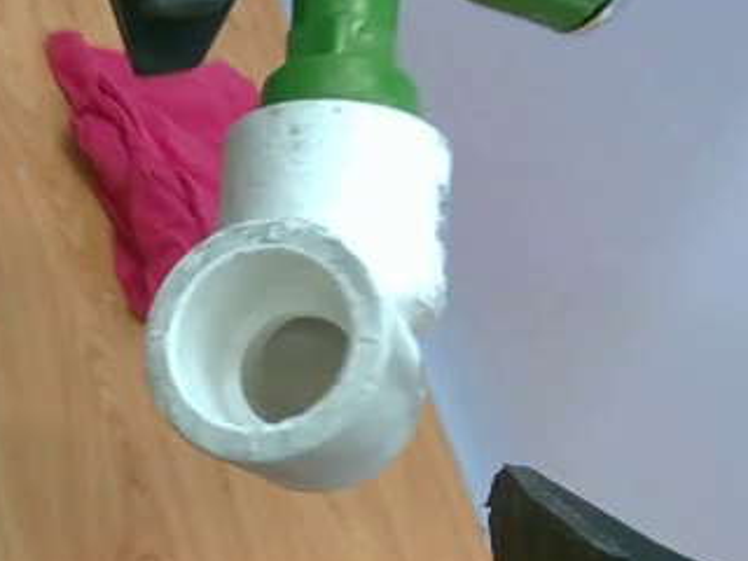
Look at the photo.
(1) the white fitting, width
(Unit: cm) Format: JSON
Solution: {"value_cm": 4.1}
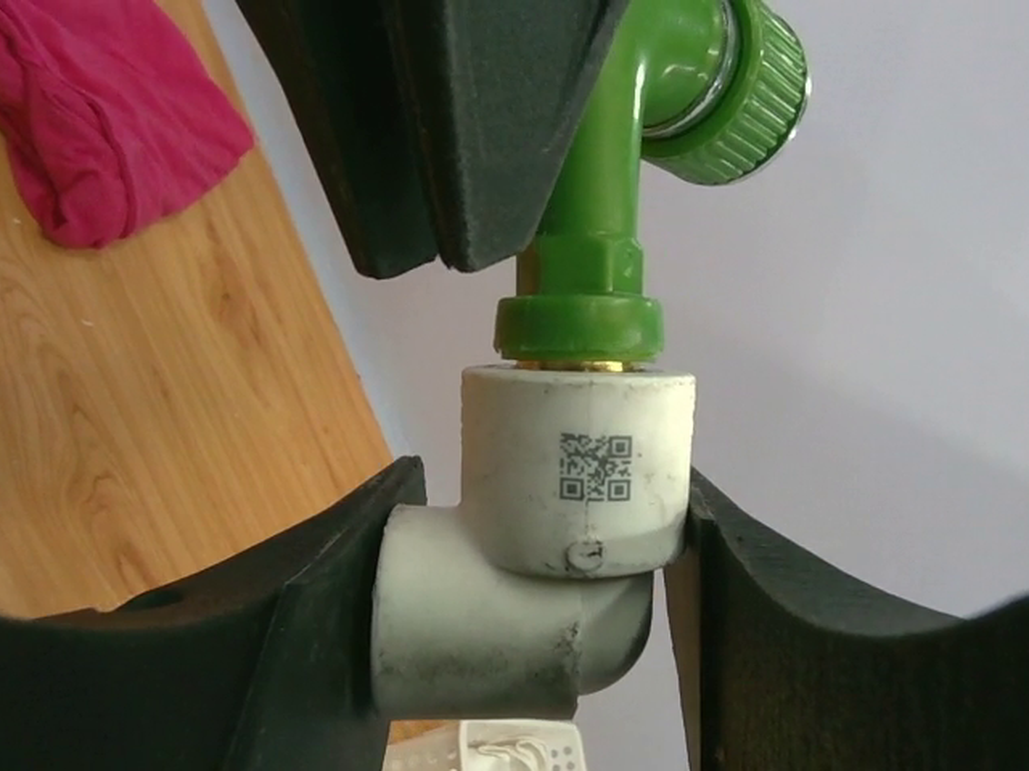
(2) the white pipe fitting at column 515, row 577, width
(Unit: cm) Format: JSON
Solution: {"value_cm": 4.6}
